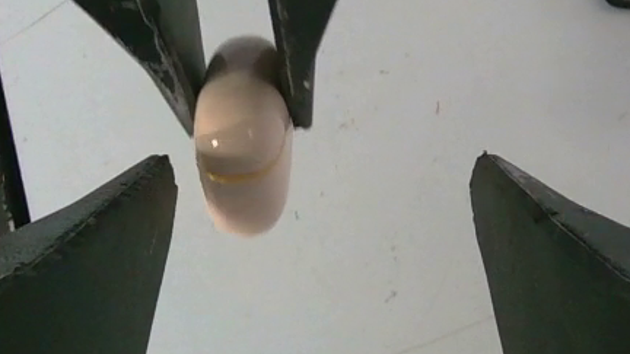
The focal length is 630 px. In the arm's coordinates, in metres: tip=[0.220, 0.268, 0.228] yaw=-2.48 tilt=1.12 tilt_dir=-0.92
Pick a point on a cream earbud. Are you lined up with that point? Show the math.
Cream earbud: at (244, 126)
Where the gripper would land if lowered straight down: (315, 214)
Offset right in the picture ≈ -0.018 m
Offset up in the picture ≈ 0.011 m
Picture right, in the arm's axes = (cos(yaw), sin(yaw)) = (cos(-2.48), sin(-2.48)) = (-0.789, -0.614)
Picture up, in the arm's axes = (-sin(yaw), cos(yaw)) = (0.614, -0.789)
Move = offset right · picture right + offset up · picture up = -0.018 · (-0.789, -0.614) + 0.011 · (0.614, -0.789) = (0.021, 0.002) m
Target = tip + move = (0.220, 0.268) + (0.021, 0.002) = (0.241, 0.270) m
Distance to move = √(0.021² + 0.002²) = 0.021 m
Lined up (within 0.02 m)? 0.021 ≥ 0.02, so no
